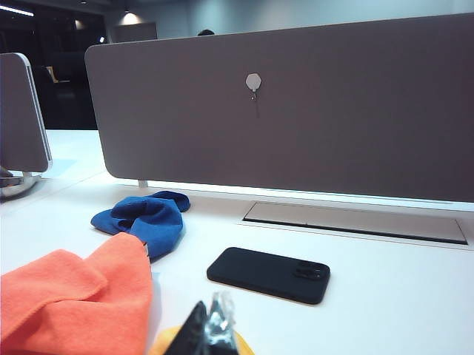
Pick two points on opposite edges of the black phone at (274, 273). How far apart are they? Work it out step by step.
Real span ≈ 16.3 cm
Opposite edges: (214, 260), (326, 286)
Apparent span = √((326 - 214)² + (286 - 260)²) = 115 px
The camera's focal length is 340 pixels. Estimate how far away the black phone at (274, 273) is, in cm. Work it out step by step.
Depth = focal length × real span / apparent span = 340 × 16.3 / 115 = 48.2 cm
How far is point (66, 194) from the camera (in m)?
0.848
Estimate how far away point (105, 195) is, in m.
0.822
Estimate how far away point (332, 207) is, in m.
0.686
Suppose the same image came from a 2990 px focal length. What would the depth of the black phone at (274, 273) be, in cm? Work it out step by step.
Depth = focal length × real span / apparent span = 2990 × 16.3 / 115 = 423.8 cm
